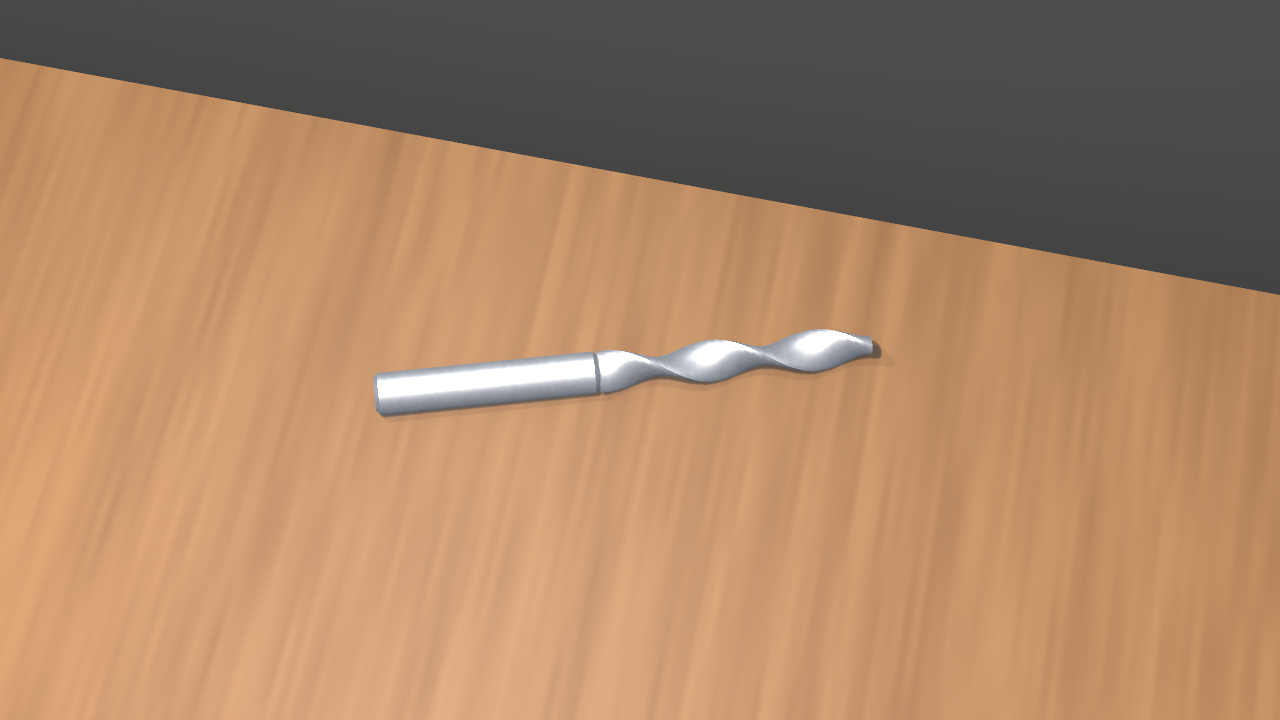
Need depth of pixel column 971, row 83 from the camera. Answer in inches. Reply in plain English.
It's 20.7 in away.

Say the depth of pixel column 1090, row 18. Answer in inches. Reply in plain English.
20.0 in from the camera.

What distance is there between pixel column 371, row 584 and pixel column 901, row 377 (inches)? Reply in plain English.
It comes to 3.6 in.

What depth does the camera see pixel column 371, row 584 at (inches)? Reply in plain English.
About 20.3 in from the camera.

